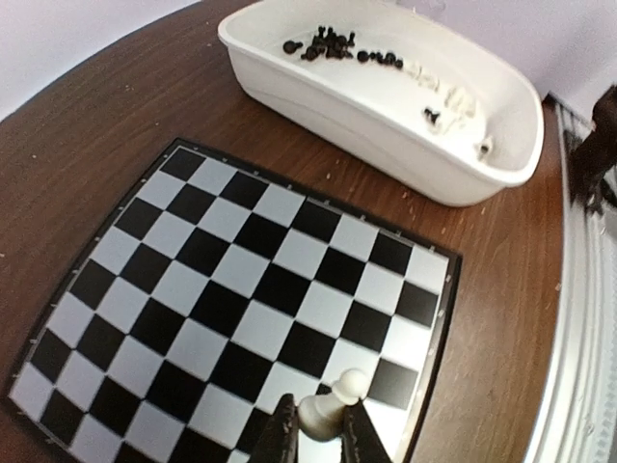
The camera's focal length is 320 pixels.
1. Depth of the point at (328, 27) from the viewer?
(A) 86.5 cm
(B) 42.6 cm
(B) 42.6 cm
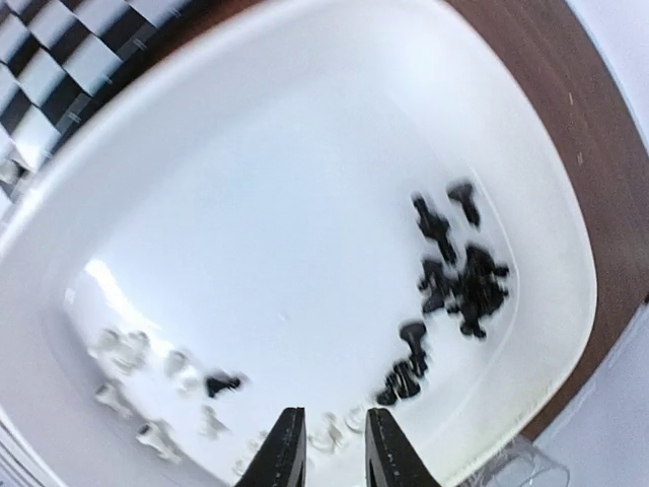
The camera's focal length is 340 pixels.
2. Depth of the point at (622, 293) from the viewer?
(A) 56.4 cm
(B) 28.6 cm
(B) 28.6 cm
